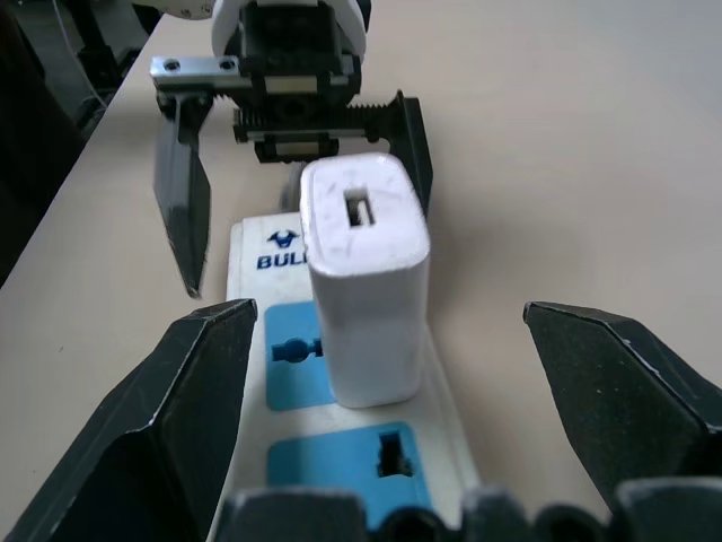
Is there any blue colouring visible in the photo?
Yes, there is blue colouring visible.
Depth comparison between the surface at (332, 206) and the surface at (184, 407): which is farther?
The surface at (332, 206).
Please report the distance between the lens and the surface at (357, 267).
8.3 centimeters.
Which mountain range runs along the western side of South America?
The Andes run along the western side of South America.
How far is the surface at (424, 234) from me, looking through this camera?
8.9 centimeters.
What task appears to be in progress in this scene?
Robotic grippers appear to be plugging a charger into a power strip or unplugging it.
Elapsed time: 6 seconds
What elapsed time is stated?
6 seconds
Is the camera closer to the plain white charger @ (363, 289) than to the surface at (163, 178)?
Yes.
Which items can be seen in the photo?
The photo shows a white charger, a white and blue power strip, dark robotic grippers and a pale tabletop.
